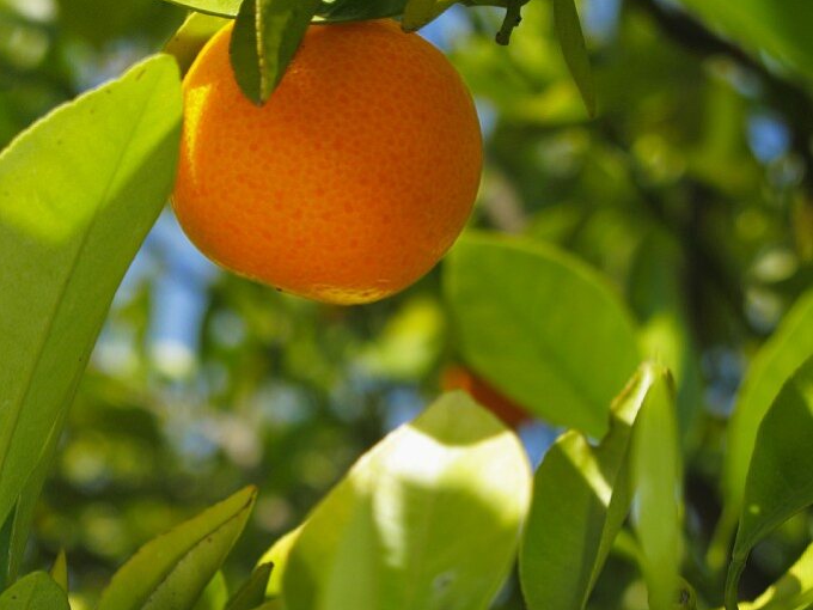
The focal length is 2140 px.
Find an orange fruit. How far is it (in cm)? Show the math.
Position in the image: (330, 163)
Edge pixels: (172, 195), (481, 136)
Apparent size = √((481 − 172)² + (195 − 136)²) = 315 px
Physical size ≈ 4.9 cm
Distance from the camera = focal length × physical size / apparent size = 2140 × 4.9 / 315 = 33.3 cm
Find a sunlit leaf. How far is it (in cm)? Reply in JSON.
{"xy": [34, 286], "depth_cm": 28.5}
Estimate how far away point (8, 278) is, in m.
0.284
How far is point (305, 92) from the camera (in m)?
0.330
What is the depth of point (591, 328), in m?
0.378
